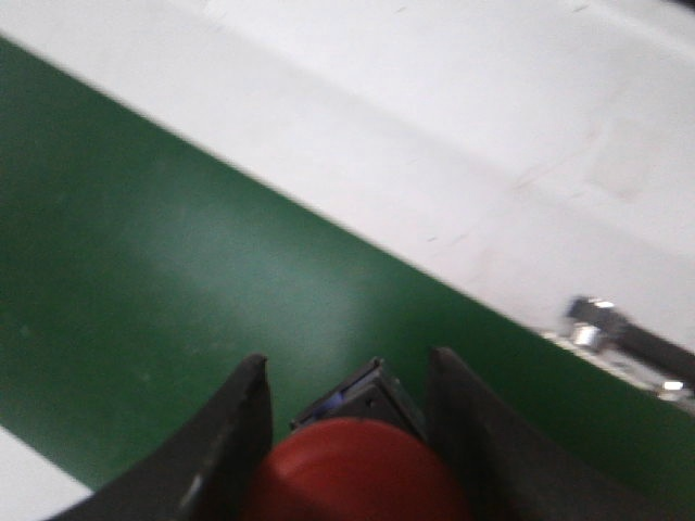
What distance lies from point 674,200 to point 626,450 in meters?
0.143

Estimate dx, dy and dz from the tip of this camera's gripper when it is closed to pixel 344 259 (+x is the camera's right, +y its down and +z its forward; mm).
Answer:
(-3, -27, 112)

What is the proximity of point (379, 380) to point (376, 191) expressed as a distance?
164 mm

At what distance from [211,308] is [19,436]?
10.2cm

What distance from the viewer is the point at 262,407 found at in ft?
0.332

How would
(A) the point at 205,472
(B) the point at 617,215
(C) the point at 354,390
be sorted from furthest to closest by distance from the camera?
(B) the point at 617,215 → (C) the point at 354,390 → (A) the point at 205,472

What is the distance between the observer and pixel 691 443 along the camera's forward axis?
20.5 cm

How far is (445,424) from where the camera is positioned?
98 millimetres

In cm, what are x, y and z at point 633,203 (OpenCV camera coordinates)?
(15.3, -2.3, 28.5)

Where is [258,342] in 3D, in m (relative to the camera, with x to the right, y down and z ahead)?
(-0.036, 0.041, 0.230)

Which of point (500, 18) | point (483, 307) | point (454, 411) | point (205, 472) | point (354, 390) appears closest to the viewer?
point (205, 472)

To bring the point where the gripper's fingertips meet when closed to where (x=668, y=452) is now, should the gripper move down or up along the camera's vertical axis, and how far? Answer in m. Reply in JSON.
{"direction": "down", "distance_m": 0.046}

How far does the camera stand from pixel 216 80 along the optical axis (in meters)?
0.319

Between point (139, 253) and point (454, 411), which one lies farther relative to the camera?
point (139, 253)

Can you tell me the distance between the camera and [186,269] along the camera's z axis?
23.7cm

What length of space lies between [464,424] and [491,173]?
0.229 meters

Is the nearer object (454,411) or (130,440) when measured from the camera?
(454,411)

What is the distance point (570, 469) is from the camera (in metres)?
0.070

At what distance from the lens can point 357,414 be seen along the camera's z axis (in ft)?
0.474

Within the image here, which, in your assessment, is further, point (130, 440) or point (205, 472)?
point (130, 440)

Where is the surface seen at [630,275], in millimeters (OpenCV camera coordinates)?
(148, 14, 279)

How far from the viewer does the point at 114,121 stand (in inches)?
9.77

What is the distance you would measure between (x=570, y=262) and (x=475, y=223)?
0.053 m

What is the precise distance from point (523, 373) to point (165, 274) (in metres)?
0.157

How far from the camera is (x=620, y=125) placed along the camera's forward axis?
0.291m

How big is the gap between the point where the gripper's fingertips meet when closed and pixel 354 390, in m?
0.037

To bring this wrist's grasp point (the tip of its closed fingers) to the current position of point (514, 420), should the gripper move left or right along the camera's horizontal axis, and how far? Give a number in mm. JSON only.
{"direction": "right", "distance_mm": 23}
